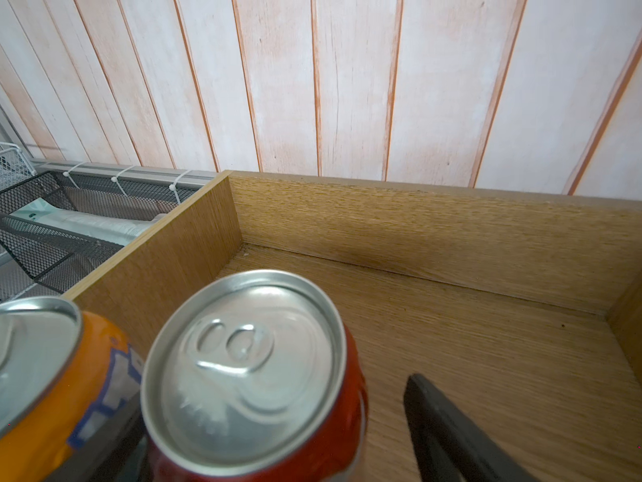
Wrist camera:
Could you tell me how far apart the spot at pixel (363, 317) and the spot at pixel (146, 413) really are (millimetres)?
174 mm or so.
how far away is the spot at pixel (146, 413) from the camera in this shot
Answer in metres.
Estimated at 0.065 m.
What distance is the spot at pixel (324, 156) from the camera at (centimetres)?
Approximately 28.8 cm.
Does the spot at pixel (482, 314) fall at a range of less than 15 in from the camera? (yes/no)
yes
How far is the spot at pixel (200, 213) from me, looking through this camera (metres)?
It's about 0.227 m away.
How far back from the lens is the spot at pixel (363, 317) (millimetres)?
The depth is 221 mm.
